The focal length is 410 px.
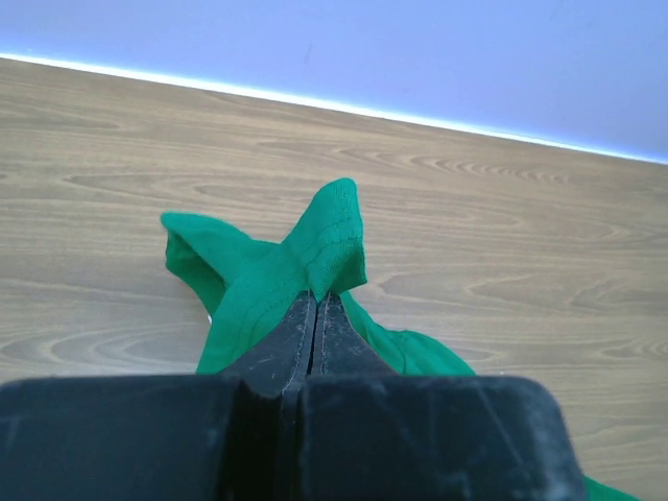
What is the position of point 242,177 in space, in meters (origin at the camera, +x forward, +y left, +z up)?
(0.446, 0.103, 0.086)

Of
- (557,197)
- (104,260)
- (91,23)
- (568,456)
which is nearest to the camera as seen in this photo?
(568,456)

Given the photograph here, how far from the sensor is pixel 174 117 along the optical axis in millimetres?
457

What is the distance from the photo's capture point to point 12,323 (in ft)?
1.103

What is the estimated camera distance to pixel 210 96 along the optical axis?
481mm

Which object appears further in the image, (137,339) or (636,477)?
(636,477)

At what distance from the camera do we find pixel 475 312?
17.54 inches

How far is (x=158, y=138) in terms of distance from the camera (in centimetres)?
44.1

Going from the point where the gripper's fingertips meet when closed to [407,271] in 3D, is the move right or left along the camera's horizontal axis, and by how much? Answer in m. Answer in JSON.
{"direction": "right", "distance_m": 0.083}

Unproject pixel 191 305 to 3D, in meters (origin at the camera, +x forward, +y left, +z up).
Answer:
(0.377, 0.135, -0.045)

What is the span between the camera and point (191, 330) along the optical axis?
0.368 meters

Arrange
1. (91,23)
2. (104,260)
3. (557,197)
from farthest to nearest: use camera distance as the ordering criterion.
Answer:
1. (557,197)
2. (91,23)
3. (104,260)

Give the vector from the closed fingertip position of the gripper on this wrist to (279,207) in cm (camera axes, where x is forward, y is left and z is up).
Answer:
(29.2, 5.6, 6.9)

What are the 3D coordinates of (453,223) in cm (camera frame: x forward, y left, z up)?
(48.8, -13.9, 3.9)

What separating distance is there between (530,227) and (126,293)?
46.7 centimetres

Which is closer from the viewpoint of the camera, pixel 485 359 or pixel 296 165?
pixel 485 359

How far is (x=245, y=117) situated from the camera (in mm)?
480

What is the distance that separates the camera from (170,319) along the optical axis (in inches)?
14.47

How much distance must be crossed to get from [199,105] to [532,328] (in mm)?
457

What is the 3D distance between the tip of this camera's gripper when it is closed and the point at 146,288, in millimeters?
281

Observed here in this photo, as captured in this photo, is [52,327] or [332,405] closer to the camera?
[332,405]

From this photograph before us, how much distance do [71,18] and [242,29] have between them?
0.168m

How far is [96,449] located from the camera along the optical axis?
0.031 m

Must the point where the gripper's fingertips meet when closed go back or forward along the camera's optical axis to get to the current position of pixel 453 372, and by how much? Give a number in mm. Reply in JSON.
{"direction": "forward", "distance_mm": 234}

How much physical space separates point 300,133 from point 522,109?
30.2 cm

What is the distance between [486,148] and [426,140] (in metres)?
0.090

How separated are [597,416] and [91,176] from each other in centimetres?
57.9
